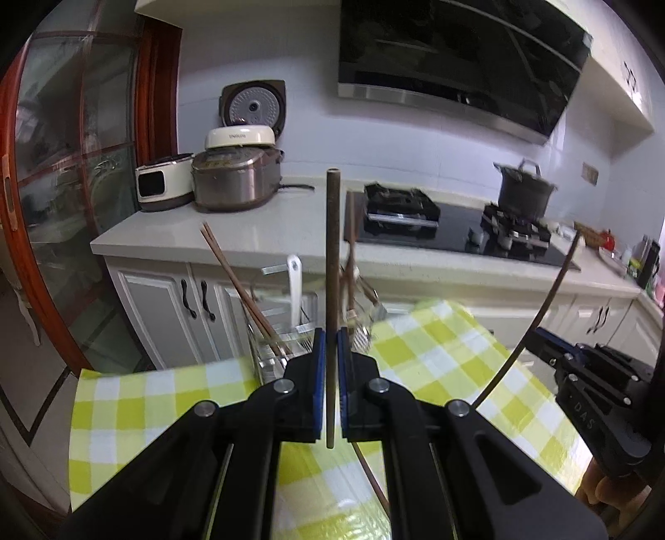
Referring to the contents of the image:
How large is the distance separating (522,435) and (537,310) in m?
0.465

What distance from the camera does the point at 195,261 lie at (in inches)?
20.73

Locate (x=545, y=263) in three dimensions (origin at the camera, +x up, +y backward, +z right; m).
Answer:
(0.029, -0.553, 0.620)

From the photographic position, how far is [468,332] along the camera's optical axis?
1.523 feet

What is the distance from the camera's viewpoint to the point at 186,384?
325 mm

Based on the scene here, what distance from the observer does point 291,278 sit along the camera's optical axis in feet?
0.999

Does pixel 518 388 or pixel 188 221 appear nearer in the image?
pixel 518 388

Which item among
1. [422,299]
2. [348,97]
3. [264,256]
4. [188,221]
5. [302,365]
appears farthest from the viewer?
[348,97]

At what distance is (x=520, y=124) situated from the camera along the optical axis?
0.677m

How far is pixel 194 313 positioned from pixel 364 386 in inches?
27.31

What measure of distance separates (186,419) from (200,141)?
1191 millimetres

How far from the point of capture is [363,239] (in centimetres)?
56.2

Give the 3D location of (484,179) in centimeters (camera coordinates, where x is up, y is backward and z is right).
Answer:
(41.4, -92.9, 67.4)

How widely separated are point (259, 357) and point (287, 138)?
0.908 metres

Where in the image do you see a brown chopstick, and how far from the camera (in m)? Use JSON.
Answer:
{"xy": [332, 290], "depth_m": 0.115}

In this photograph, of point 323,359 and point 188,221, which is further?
point 188,221

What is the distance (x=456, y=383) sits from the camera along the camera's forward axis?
0.361 metres

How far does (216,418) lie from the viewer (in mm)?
63
